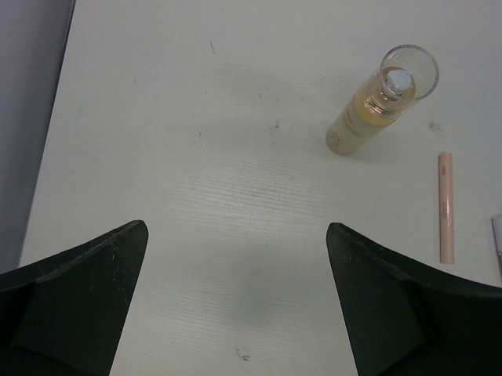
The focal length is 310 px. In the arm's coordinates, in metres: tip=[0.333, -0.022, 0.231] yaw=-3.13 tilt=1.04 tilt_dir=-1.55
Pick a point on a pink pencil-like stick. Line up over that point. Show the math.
Pink pencil-like stick: pixel (445, 158)
Where the gripper would land: (244, 235)
Error right in the picture ≈ 0.238 m
Error up in the picture ≈ 0.092 m
Picture right, in the arm's axes = (cos(yaw), sin(yaw)) = (cos(-3.13), sin(-3.13)) = (-1.000, -0.012)
Picture up, in the arm's axes = (-sin(yaw), cos(yaw)) = (0.012, -1.000)
Move = error right × picture right + error up × picture up = 0.238 × (-1.000, -0.012) + 0.092 × (0.012, -1.000) = (-0.237, -0.095) m
Target = tip + move = (0.333, -0.022) + (-0.237, -0.095) = (0.096, -0.117) m
Distance to move = √((-0.237)² + (-0.095)²) = 0.255 m
Lined up before moving (within 0.02 m)? 0.255 ≥ 0.02, so no
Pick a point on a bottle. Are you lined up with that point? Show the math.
Bottle: pixel (406, 76)
Where the gripper would land: (244, 235)
Error right in the picture ≈ 0.117 m
Error up in the picture ≈ 0.111 m
Picture right, in the arm's axes = (cos(yaw), sin(yaw)) = (cos(-3.13), sin(-3.13)) = (-1.000, -0.012)
Picture up, in the arm's axes = (-sin(yaw), cos(yaw)) = (0.012, -1.000)
Move = error right × picture right + error up × picture up = 0.117 × (-1.000, -0.012) + 0.111 × (0.012, -1.000) = (-0.116, -0.112) m
Target = tip + move = (0.333, -0.022) + (-0.116, -0.112) = (0.217, -0.134) m
Distance to move = √((-0.116)² + (-0.112)²) = 0.161 m
Lined up (within 0.02 m)? 0.161 ≥ 0.02, so no
